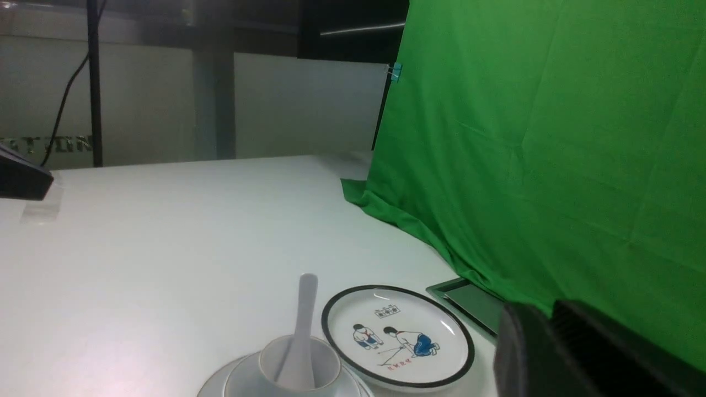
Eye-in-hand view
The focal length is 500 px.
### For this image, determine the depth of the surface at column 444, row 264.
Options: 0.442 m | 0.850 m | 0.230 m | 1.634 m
0.850 m

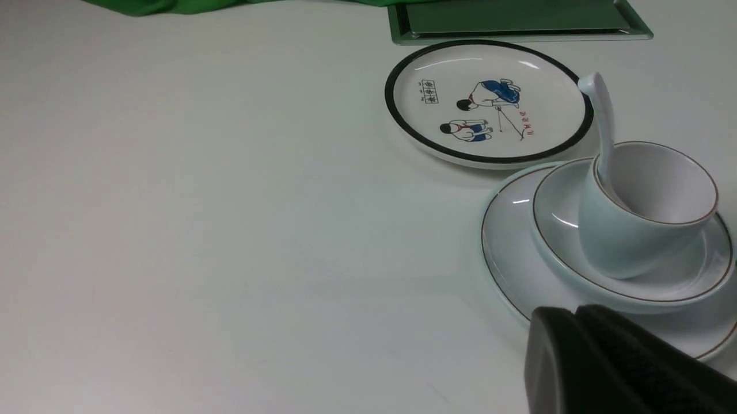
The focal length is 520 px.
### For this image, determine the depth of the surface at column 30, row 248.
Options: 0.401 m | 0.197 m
0.401 m

